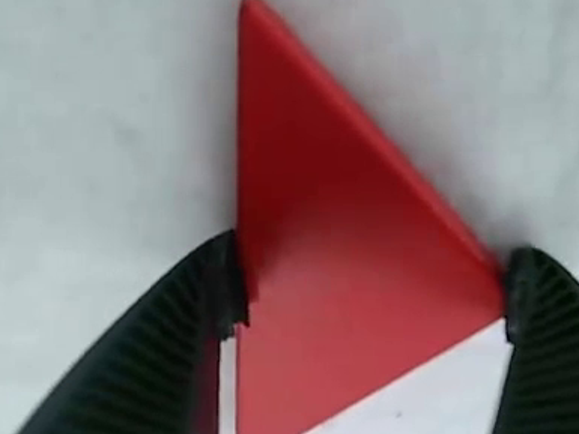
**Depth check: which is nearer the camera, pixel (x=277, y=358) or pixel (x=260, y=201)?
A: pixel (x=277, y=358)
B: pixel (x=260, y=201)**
B

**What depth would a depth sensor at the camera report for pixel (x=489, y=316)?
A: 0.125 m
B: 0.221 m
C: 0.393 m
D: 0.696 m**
A

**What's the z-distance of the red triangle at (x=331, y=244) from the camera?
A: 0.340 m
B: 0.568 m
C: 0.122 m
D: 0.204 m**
C

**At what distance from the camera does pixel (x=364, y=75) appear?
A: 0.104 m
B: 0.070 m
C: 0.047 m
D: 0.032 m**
A

